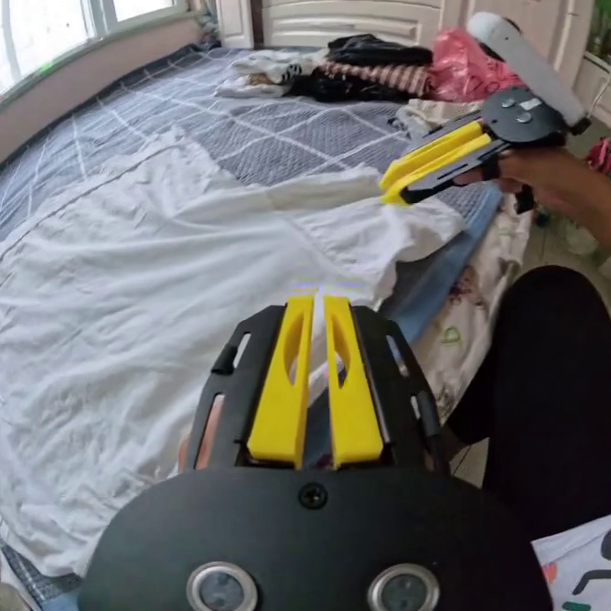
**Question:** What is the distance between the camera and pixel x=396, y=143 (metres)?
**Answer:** I'd say 0.469 m.

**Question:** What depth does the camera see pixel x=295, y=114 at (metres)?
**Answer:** The camera is 0.543 m from pixel x=295, y=114.

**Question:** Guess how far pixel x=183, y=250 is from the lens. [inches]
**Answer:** About 12.2 in from the camera.

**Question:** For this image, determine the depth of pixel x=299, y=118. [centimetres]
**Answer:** Maybe 53.1 cm.

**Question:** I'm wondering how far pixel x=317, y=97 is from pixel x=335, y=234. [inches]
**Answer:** They're about 23.5 in apart.

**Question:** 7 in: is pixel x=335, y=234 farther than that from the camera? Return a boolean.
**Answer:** True

